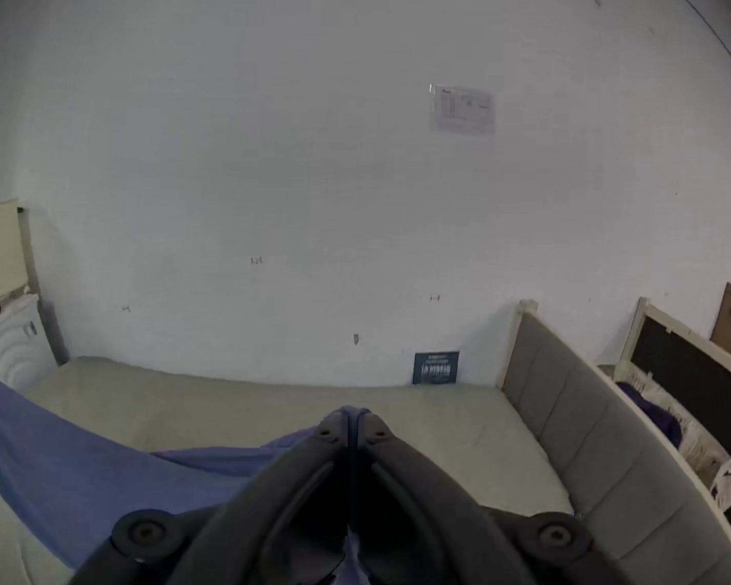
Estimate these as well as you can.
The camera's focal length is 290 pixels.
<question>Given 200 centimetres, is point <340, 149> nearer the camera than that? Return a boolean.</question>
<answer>true</answer>
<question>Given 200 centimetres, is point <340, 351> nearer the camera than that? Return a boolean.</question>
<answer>true</answer>
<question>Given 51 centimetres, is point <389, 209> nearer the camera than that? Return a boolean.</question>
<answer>false</answer>
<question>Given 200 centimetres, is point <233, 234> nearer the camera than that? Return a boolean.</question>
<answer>true</answer>
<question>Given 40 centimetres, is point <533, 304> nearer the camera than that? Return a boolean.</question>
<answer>false</answer>
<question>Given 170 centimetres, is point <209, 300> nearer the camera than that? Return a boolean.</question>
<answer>true</answer>
